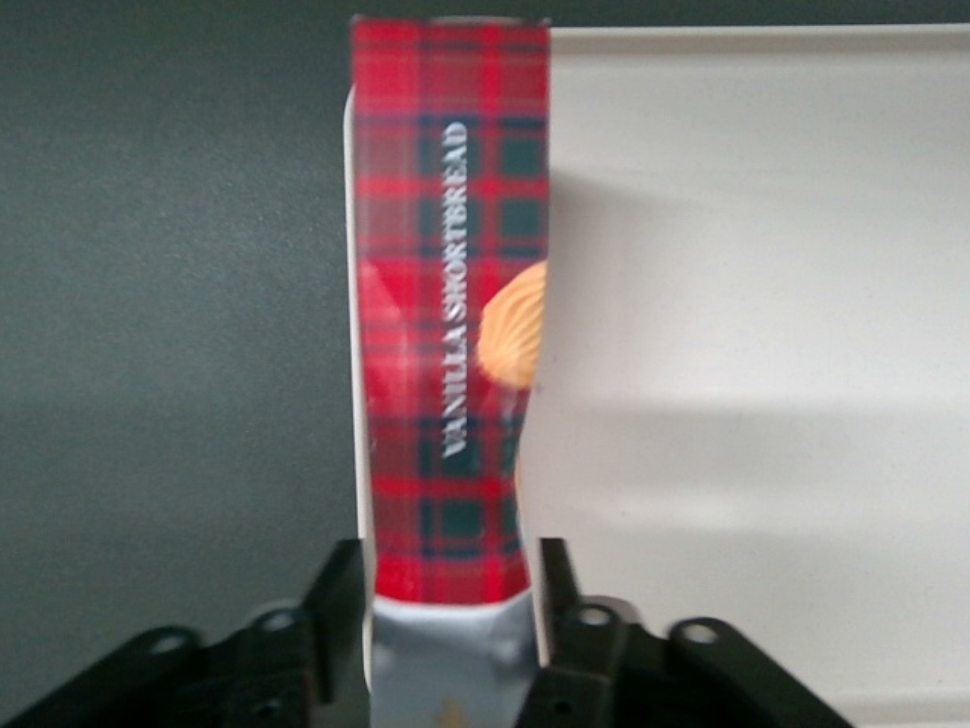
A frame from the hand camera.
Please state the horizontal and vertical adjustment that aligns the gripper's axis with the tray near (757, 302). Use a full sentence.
Pointing the fingers straight at the tray near (757, 302) calls for a shift of 11.6 cm right and 6.8 cm up.

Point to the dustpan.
I can't spot any dustpan.

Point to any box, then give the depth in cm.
(446, 302), 11.0 cm

